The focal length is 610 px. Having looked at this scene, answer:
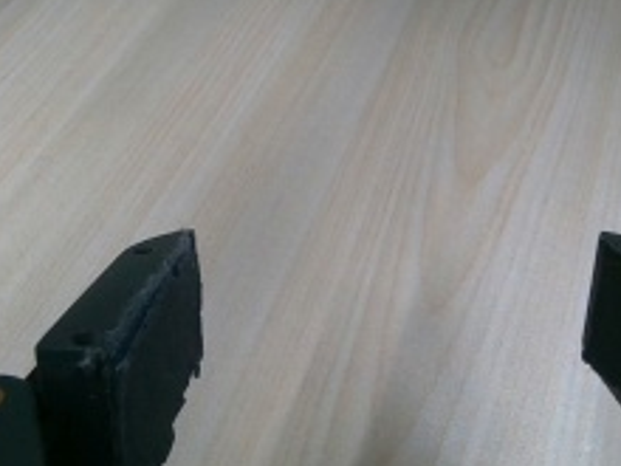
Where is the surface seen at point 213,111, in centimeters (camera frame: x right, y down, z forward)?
(-2.9, -3.7, 18.8)

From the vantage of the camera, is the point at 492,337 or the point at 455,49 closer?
the point at 492,337

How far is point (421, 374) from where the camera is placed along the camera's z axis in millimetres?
148

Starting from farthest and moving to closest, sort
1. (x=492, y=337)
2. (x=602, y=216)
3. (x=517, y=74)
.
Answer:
(x=517, y=74) > (x=602, y=216) > (x=492, y=337)

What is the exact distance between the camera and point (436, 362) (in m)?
0.15

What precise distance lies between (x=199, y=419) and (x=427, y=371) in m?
0.06

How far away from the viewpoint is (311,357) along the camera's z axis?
5.87 inches

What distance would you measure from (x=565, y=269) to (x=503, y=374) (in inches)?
1.45

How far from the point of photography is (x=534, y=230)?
0.17m

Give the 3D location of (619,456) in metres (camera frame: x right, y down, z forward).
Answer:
(0.073, 0.052, 0.139)

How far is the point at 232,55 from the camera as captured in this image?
200 mm

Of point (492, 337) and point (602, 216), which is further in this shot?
point (602, 216)

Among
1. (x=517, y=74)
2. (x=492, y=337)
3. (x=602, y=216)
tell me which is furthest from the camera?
(x=517, y=74)

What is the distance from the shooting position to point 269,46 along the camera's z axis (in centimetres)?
20.3

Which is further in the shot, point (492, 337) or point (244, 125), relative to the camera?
point (244, 125)

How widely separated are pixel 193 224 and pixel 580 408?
0.11 meters

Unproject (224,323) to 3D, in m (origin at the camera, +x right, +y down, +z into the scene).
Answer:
(-0.021, 0.022, 0.152)

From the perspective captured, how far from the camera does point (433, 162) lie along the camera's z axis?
18.1 cm

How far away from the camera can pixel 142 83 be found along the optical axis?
19.2cm

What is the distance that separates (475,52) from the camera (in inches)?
8.15

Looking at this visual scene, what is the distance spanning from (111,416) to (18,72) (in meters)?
0.16

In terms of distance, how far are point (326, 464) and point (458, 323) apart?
0.05 meters

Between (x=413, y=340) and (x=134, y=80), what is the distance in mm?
117
